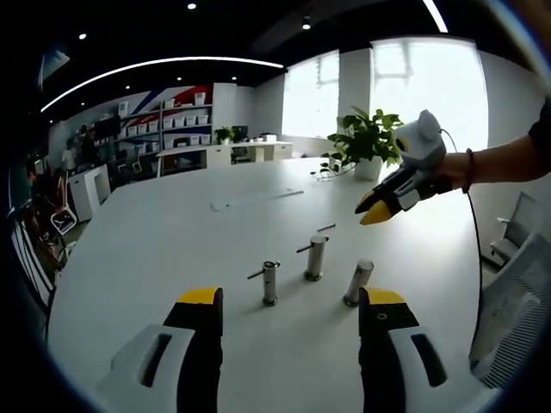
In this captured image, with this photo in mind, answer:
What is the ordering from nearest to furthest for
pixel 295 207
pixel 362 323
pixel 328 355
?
pixel 362 323, pixel 328 355, pixel 295 207

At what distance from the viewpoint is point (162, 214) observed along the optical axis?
0.41 metres

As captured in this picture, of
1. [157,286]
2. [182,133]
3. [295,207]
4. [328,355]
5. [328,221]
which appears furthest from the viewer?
[182,133]

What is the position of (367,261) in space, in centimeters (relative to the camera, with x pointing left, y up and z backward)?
(-9.0, -5.8, -18.4)

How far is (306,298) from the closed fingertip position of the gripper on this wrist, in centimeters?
11.4

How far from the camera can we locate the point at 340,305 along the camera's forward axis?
0.20 metres

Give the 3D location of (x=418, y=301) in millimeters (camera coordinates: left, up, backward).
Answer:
(-190, -132, -184)

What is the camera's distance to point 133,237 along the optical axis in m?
0.29

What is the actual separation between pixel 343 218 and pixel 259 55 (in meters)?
4.82

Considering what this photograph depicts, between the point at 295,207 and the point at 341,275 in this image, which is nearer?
the point at 341,275

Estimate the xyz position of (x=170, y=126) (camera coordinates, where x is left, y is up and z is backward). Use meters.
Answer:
(3.198, 2.283, -3.937)

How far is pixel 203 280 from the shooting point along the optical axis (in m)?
0.23

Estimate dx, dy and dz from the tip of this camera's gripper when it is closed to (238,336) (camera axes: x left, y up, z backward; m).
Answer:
(0.055, -0.078, -0.039)

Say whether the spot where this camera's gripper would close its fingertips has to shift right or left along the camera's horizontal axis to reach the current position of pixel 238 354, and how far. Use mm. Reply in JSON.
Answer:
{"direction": "left", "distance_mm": 52}

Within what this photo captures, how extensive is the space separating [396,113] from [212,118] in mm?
4722

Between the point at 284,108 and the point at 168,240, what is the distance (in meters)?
4.74

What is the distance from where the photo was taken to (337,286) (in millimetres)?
232

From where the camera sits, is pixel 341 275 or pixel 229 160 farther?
pixel 229 160

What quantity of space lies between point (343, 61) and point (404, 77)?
1212 mm

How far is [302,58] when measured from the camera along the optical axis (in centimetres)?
320.3

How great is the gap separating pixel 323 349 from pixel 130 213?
1.887ft

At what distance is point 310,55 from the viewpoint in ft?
9.76

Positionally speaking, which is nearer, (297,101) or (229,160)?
(229,160)

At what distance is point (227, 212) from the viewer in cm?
44.0

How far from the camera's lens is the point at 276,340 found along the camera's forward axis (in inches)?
6.10

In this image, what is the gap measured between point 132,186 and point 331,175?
1.00m

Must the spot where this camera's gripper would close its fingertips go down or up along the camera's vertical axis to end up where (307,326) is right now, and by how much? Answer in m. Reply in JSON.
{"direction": "down", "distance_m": 0.073}
